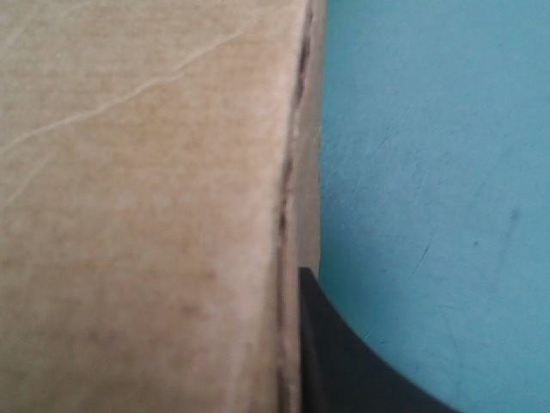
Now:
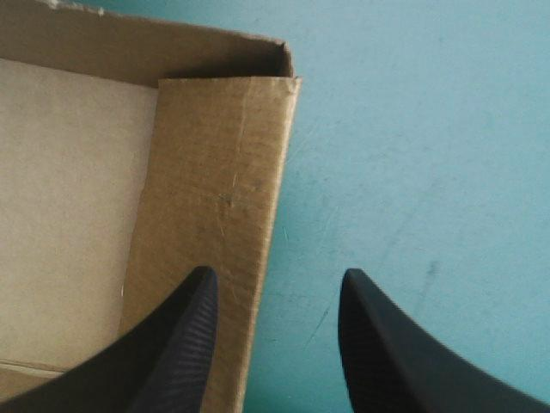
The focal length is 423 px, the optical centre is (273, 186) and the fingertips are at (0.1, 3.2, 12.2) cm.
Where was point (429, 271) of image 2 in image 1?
[512, 216]
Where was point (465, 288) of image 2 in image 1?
[546, 230]
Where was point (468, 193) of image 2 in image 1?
[539, 154]
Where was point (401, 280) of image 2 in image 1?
[489, 223]
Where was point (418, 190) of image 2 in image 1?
[495, 154]
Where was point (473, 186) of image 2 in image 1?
[542, 149]
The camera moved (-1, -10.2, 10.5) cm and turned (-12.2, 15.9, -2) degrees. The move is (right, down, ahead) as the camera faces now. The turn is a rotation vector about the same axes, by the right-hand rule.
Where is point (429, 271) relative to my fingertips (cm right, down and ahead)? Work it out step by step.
In image 1: (512, 216)
Lens distortion: small
With the camera's turn undone = (512, 216) rotated by (12.2, -15.9, 2) degrees = (376, 132)
Shift in y = 132 - 271 = -139 px
Pixels from centre = 132 - 186 = -54 px
Depth = (focal length × move down - pixels from centre × move ahead) / shift = (423 × (-10.2) - (-54) × 10.5) / (-139) = (-4314.6 - (-567)) / (-139) = -3747.6 / (-139) = 27.0 cm
Right of the camera ≈ 9.8 cm
Down from the camera ≈ 5.3 cm
From the fingertips = (right, down, depth) - fingertips = (9.8, 5.3, 27.0) - (0.1, 3.2, 12.2) = (9.7, 2.1, 14.8) cm
Between the fingers? no
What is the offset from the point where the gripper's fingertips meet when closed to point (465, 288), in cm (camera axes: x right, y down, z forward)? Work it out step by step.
In image 1: (546, 230)
Lens distortion: small
With the camera's turn undone = (546, 230) rotated by (12.2, -15.9, 2) degrees = (401, 146)
Shift in y = 146 - 288 = -142 px
Pixels from centre = 146 - 186 = -40 px
Depth = (focal length × move down - pixels from centre × move ahead) / shift = (423 × (-10.2) - (-40) × 10.5) / (-142) = (-4314.6 - (-420)) / (-142) = -3894.6 / (-142) = 27.4 cm
Right of the camera ≈ 12.2 cm
Down from the camera ≈ 6.5 cm
From the fingertips = (right, down, depth) - fingertips = (12.2, 6.5, 27.4) - (0.1, 3.2, 12.2) = (12.1, 3.3, 15.2) cm
Between the fingers? no
